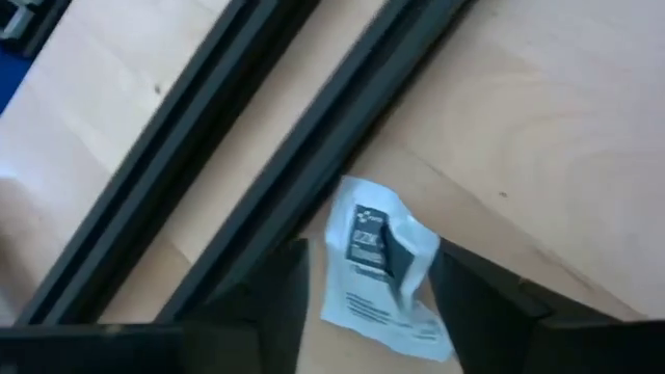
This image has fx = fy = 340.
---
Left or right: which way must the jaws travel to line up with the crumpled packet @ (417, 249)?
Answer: Right
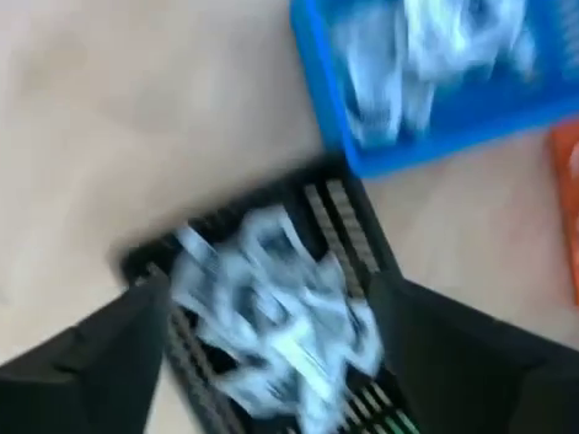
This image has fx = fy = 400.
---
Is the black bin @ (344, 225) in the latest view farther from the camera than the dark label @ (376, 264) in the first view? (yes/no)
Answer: Yes
